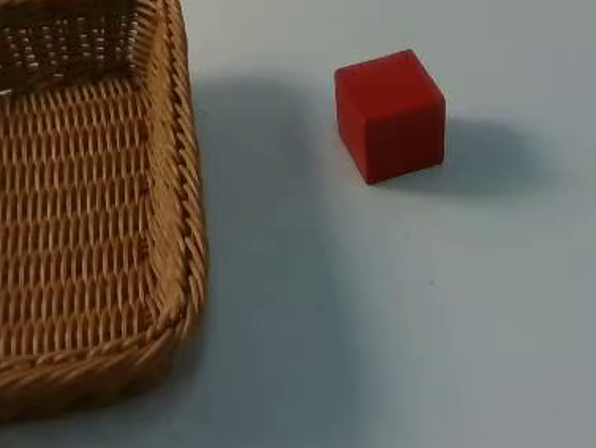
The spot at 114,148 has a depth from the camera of 23 inches.
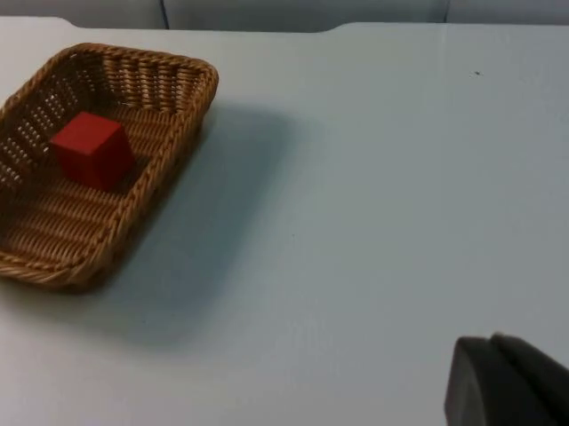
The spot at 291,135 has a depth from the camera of 24 inches.
